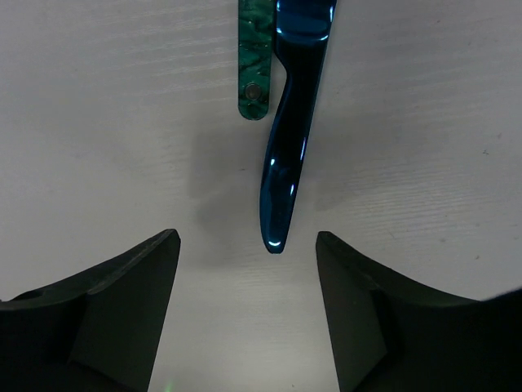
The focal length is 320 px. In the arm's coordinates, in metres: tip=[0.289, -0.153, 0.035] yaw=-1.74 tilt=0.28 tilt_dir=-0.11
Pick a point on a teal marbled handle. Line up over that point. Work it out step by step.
Teal marbled handle: at (254, 66)
Going straight down, the gripper lands at: (248, 215)
Gap right in the image: about 0.003 m
Gap up in the image: about 0.075 m
Image right, in the arm's axes = (cos(yaw), sin(yaw)) = (cos(-1.74), sin(-1.74)) = (-0.168, -0.986)
Image up, in the arm's axes = (-sin(yaw), cos(yaw)) = (0.986, -0.168)
Move = gap right * image right + gap up * image up = 0.003 * (-0.168, -0.986) + 0.075 * (0.986, -0.168) = (0.073, -0.016) m
New position = tip + move = (0.289, -0.153) + (0.073, -0.016) = (0.362, -0.169) m
Distance to move = sqrt(0.073^2 + (-0.016)^2) = 0.075 m
Lined up to begin with (within 0.02 m)? 0.075 >= 0.02, so no
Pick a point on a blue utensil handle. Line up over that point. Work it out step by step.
Blue utensil handle: at (287, 147)
Going straight down, the gripper lands at: (248, 215)
Gap right in the image: about 0.017 m
Gap up in the image: about 0.041 m
Image right, in the arm's axes = (cos(yaw), sin(yaw)) = (cos(-1.74), sin(-1.74)) = (-0.168, -0.986)
Image up, in the arm's axes = (-sin(yaw), cos(yaw)) = (0.986, -0.168)
Move = gap right * image right + gap up * image up = 0.017 * (-0.168, -0.986) + 0.041 * (0.986, -0.168) = (0.038, -0.024) m
New position = tip + move = (0.289, -0.153) + (0.038, -0.024) = (0.327, -0.177) m
Distance to move = sqrt(0.038^2 + (-0.024)^2) = 0.045 m
Lined up to begin with (within 0.02 m)? 0.045 >= 0.02, so no
